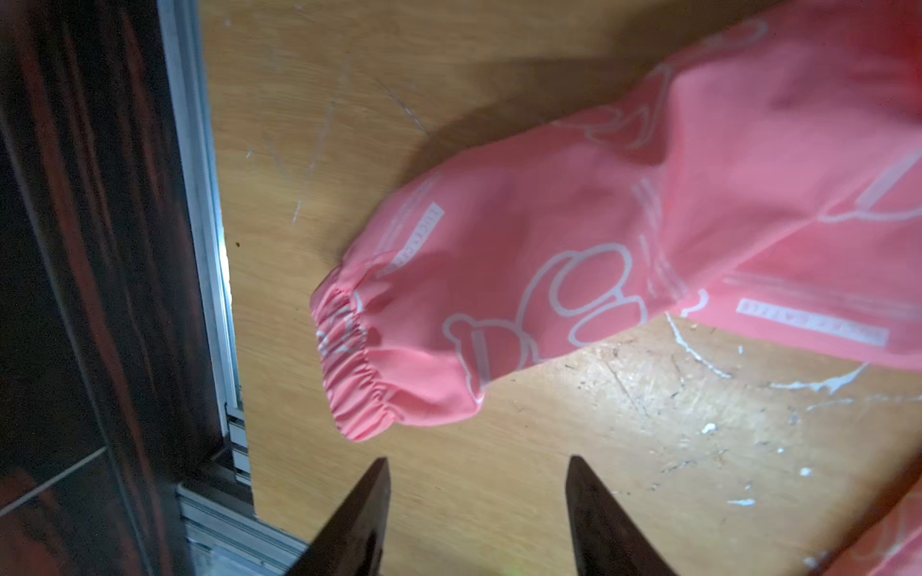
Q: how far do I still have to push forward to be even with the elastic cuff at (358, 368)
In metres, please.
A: Something like 0.049 m.
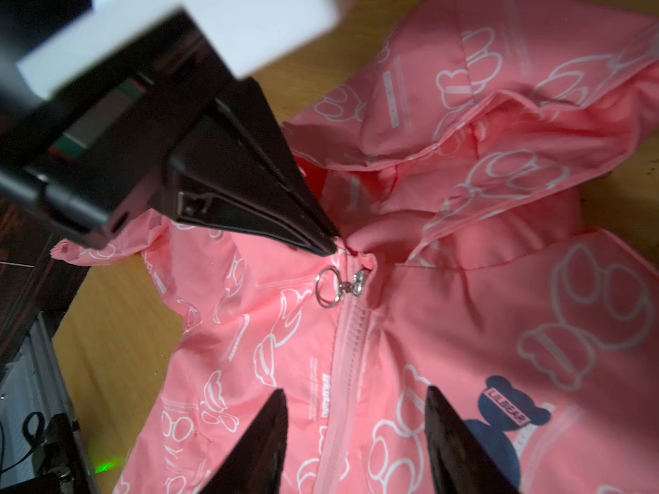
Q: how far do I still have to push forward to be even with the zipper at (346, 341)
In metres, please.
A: Something like 0.055 m.
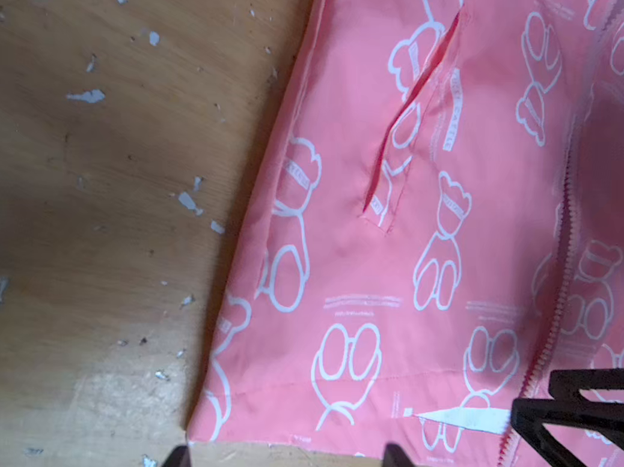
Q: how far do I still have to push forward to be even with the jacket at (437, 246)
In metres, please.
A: Something like 0.115 m.
